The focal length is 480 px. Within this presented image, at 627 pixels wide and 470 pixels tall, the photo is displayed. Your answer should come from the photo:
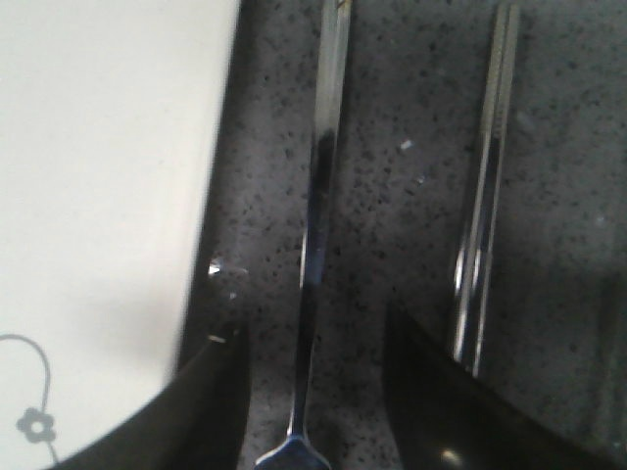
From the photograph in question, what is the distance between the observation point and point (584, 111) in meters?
0.152

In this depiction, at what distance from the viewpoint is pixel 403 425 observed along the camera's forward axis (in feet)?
0.333

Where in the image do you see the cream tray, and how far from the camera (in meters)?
[109, 196], 0.146 meters

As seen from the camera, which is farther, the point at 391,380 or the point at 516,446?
the point at 391,380

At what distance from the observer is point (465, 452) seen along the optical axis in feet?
0.213

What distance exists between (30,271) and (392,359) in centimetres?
11.1

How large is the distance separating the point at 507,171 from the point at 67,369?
0.150 metres

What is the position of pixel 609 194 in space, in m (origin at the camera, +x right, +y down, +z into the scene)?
(0.095, -0.009, 0.154)

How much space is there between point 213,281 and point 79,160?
5.4 cm

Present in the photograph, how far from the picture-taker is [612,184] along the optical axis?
154 millimetres

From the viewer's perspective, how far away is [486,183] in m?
0.151

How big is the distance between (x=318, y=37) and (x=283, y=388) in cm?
11.0

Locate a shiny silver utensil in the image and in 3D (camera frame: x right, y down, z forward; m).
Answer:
[318,196], at (0.003, -0.009, 0.150)

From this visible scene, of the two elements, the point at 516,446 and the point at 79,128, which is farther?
the point at 79,128

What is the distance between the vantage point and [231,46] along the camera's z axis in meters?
0.142

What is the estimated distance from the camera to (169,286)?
14.9 cm

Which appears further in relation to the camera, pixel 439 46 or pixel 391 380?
pixel 439 46

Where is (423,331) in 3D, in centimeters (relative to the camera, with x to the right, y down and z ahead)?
(2.4, 2.3, 10.2)

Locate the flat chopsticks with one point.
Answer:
(485,196)

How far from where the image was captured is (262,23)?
146mm
